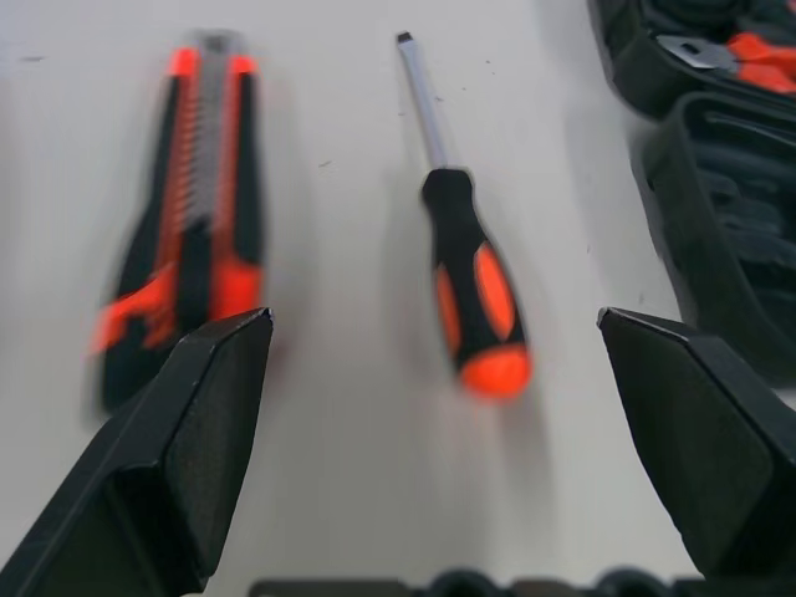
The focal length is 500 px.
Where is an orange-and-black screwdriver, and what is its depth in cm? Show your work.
Location: (192, 273)
Endpoints: (145, 213), (260, 245)
Apparent size = √((260 − 145)² + (245 − 213)²) = 119 px
Real size ≈ 3.4 cm
Depth = focal length × real size / apparent size = 500 × 3.4 / 119 = 14.3 cm
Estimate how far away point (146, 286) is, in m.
0.129
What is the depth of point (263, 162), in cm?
17.1
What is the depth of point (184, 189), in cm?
14.4
